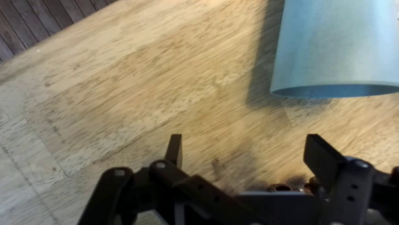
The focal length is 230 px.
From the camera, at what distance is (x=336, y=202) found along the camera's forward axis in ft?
0.266

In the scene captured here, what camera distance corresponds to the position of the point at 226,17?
201mm

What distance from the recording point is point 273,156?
22.3 cm

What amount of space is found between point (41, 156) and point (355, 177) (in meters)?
0.222

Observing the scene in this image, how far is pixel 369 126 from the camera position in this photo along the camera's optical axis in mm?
233

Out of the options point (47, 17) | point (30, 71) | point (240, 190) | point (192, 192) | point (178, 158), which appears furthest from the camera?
point (47, 17)

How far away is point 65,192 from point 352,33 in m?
0.252

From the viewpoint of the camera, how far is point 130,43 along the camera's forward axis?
0.631 ft

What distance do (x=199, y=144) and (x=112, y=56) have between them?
10.6 cm

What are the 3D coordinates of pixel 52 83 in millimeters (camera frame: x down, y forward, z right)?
(-25, 187, -122)

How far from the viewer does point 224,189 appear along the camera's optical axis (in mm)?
220

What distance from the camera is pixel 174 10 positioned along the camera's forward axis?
19.5 centimetres

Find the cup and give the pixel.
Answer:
(336,46)

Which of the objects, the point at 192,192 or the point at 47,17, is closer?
the point at 192,192

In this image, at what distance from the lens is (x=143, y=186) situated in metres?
0.111

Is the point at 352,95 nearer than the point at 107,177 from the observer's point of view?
No

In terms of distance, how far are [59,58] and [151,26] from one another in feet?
0.260

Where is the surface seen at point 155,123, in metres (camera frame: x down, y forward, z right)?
(0.008, 0.203, -0.040)
